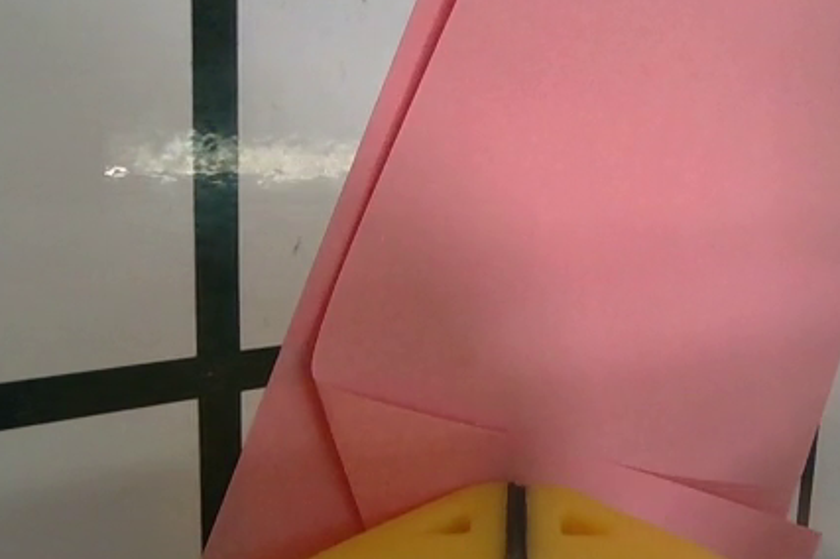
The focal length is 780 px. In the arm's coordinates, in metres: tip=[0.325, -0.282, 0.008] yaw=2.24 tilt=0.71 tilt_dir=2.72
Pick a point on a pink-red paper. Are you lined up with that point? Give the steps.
Pink-red paper: pixel (597, 254)
Where the gripper would land if lowered straight down: (504, 517)
Error right in the image ≈ 0.013 m
Error up in the image ≈ 0.031 m
Image right, in the arm's axes = (cos(yaw), sin(yaw)) = (cos(2.24), sin(2.24)) = (-0.620, 0.784)
Image up, in the arm's axes = (-sin(yaw), cos(yaw)) = (-0.784, -0.620)
Move = error right × image right + error up × image up = 0.013 × (-0.620, 0.784) + 0.031 × (-0.784, -0.620) = (-0.032, -0.009) m
Target = tip + move = (0.325, -0.282) + (-0.032, -0.009) = (0.293, -0.291) m
Distance to move = √((-0.032)² + (-0.009)²) = 0.033 m
Lined up (within 0.02 m)? 0.033 ≥ 0.02, so no
